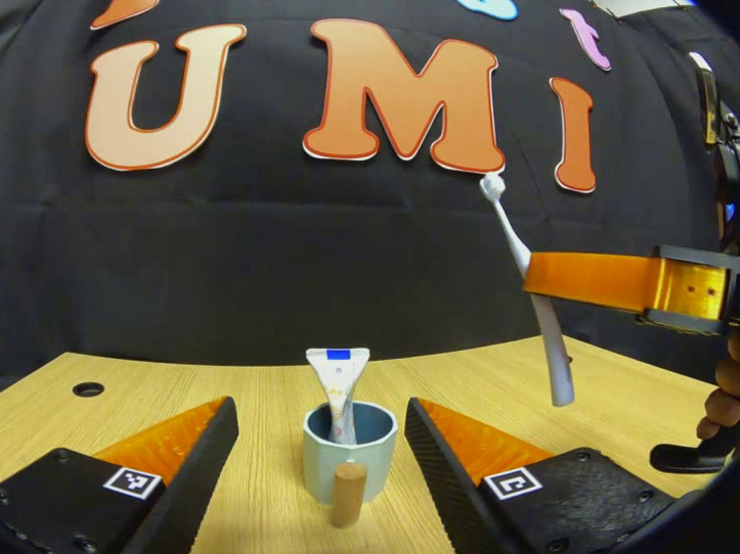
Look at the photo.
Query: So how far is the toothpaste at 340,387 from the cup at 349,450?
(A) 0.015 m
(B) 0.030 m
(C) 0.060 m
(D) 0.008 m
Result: (C) 0.060 m
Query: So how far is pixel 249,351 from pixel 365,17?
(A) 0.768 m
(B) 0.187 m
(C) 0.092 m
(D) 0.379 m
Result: (A) 0.768 m
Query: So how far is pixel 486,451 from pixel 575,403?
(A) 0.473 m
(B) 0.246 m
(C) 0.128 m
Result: (A) 0.473 m
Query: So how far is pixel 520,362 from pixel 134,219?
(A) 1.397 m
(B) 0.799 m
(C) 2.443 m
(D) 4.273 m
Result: (B) 0.799 m
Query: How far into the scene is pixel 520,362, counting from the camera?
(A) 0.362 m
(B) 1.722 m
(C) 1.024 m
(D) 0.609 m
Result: (D) 0.609 m
